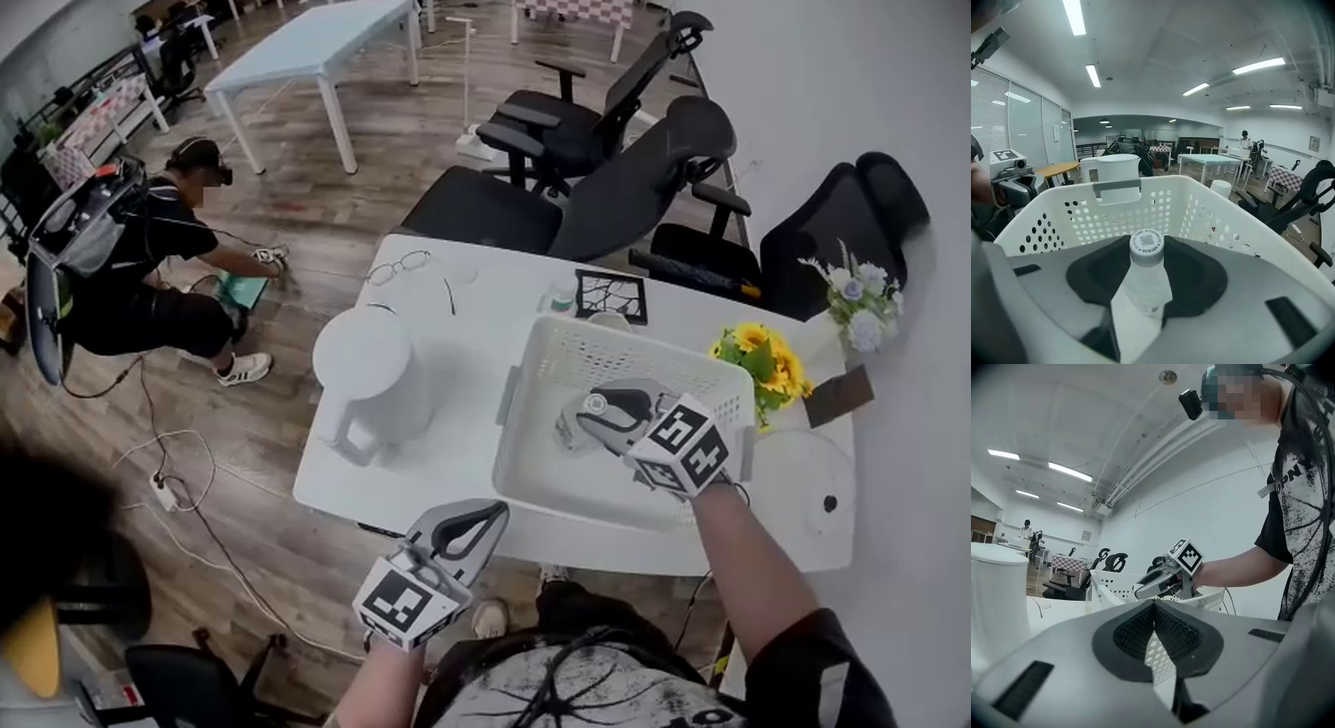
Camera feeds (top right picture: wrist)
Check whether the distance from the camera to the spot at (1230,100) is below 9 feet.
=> No.
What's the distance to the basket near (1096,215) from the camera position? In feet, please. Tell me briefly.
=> Depth: 0.6 feet.
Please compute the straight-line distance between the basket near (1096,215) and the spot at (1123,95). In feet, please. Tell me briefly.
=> About 17.0 feet, straight-line.
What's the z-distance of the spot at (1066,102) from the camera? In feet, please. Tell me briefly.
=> Roughly 8.7 feet from the viewpoint.
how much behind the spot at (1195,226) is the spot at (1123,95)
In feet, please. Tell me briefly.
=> 11.4 feet.
